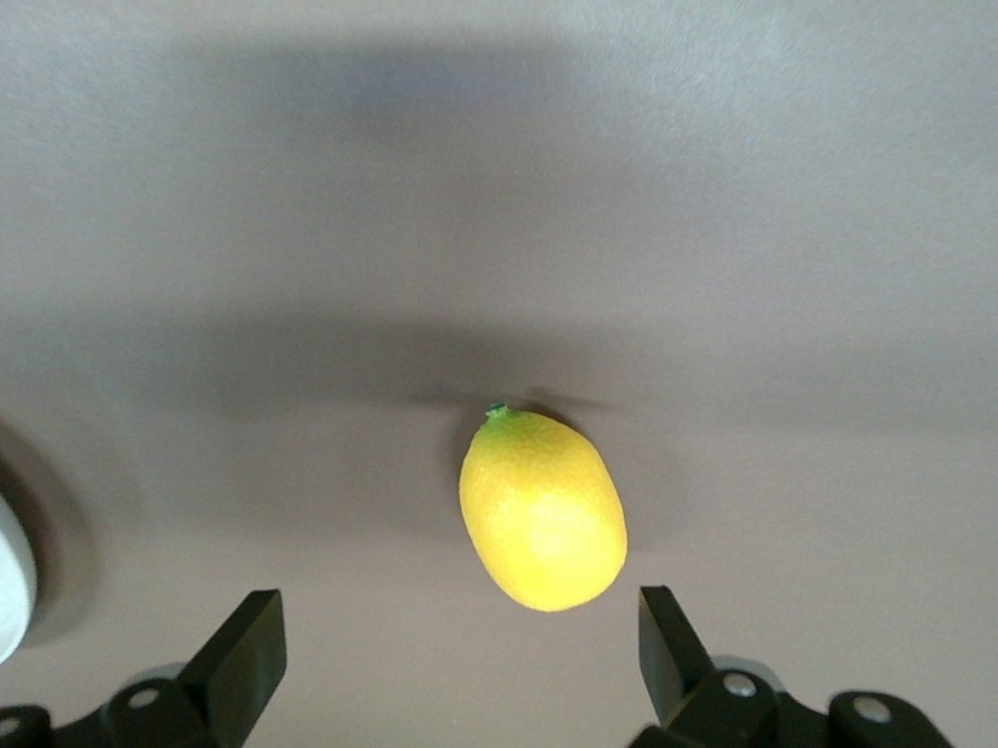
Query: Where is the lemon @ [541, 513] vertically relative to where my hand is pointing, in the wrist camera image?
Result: 0.005 meters up
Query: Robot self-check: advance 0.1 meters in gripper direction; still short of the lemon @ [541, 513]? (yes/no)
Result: No
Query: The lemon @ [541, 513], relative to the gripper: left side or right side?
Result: Right
